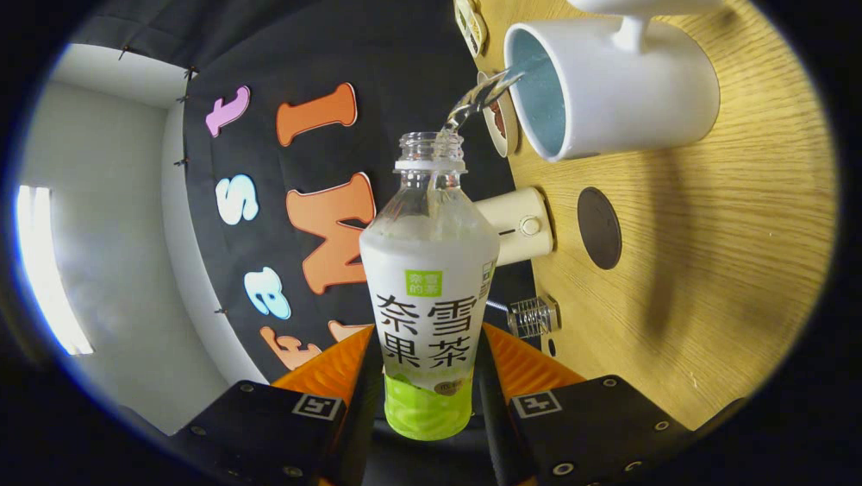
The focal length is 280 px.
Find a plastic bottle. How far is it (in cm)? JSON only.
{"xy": [431, 238], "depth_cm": 9.3}
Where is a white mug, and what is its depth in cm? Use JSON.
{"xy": [622, 89], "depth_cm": 6.6}
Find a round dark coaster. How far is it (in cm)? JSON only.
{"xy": [599, 227], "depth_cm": 22.9}
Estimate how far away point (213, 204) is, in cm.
92.6
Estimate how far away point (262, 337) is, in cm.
94.2
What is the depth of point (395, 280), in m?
0.094
